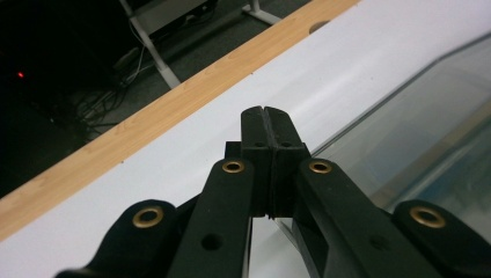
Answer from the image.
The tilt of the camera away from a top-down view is 39 deg.
